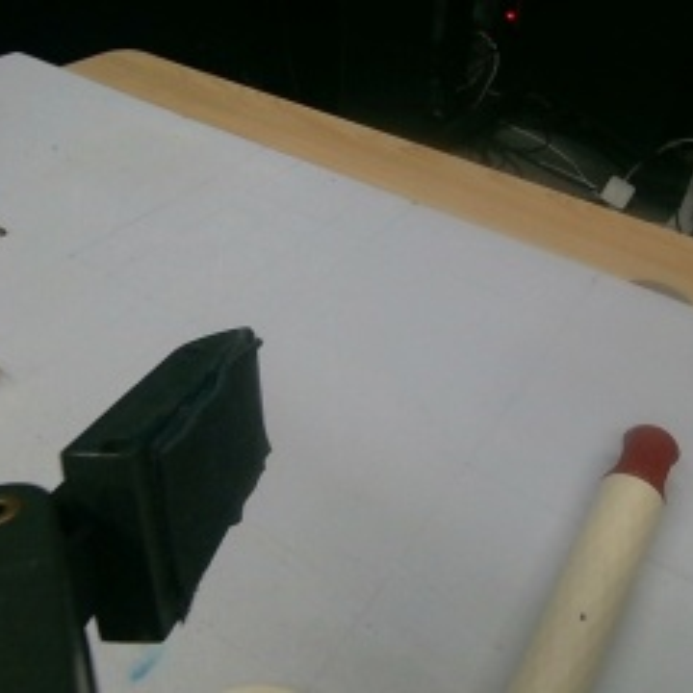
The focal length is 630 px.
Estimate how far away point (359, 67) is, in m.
1.425
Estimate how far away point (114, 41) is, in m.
1.242
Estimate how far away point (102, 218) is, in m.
0.355
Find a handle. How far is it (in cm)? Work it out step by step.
Location: (596, 570)
Endpoints: (569, 552), (632, 581)
Apparent span = √((632 - 569)² + (581 - 552)²) = 69 px
Physical span ≈ 2.1 cm
Depth = focal length · physical span / apparent span = 630 · 2.1 / 69 = 19.2 cm
